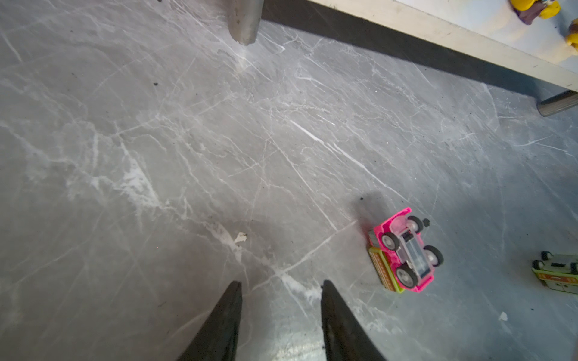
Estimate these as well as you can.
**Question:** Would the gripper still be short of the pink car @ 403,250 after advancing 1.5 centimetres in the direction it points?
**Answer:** Yes

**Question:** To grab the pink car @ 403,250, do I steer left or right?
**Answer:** Right

